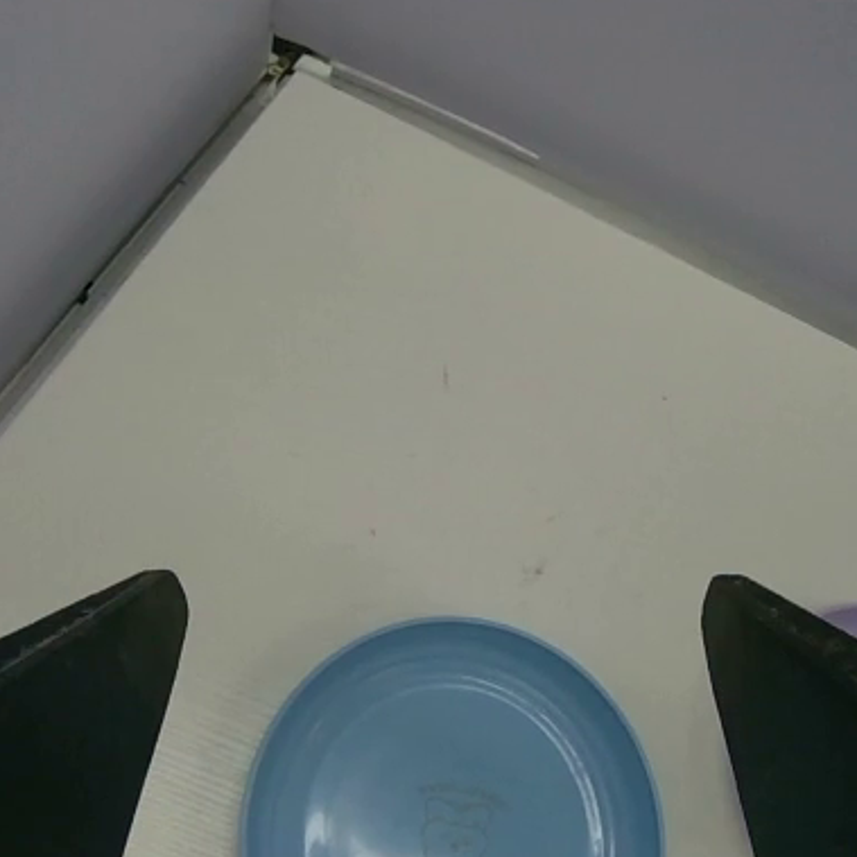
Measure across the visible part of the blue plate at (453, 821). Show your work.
Physical span ≈ 19.6 cm
Edges: (243, 817), (659, 817)
Span in the image = 659 - 243 = 416 px
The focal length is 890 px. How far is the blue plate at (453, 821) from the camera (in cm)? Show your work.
Depth = focal length × physical span / span in the image = 890 × 19.6 / 416 = 41.9 cm
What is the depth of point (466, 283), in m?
0.585
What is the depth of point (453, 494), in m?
0.508
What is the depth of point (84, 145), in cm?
48.9
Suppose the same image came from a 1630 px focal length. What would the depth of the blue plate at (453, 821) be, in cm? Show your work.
Depth = focal length × physical span / span in the image = 1630 × 19.6 / 416 = 76.8 cm
